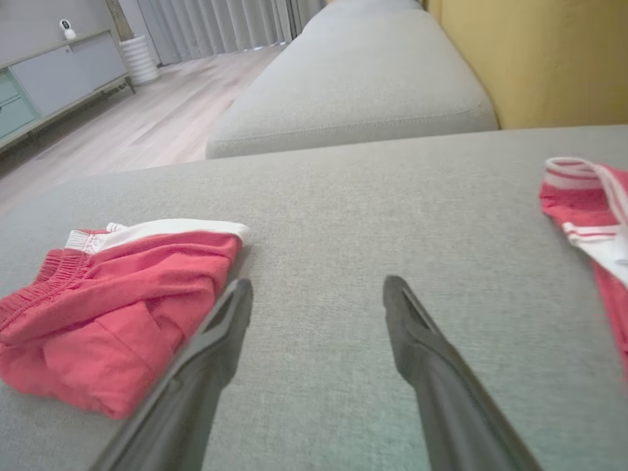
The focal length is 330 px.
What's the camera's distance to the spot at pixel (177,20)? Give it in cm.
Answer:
I'd say 351.4 cm.
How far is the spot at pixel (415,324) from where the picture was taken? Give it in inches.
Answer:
That's 3.3 in.
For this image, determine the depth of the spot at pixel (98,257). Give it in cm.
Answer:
Depth: 24.7 cm.
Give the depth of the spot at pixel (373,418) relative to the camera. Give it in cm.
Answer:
Depth: 16.2 cm.
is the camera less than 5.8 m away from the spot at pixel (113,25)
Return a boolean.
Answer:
true
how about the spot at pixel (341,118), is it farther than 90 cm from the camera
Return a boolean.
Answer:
false
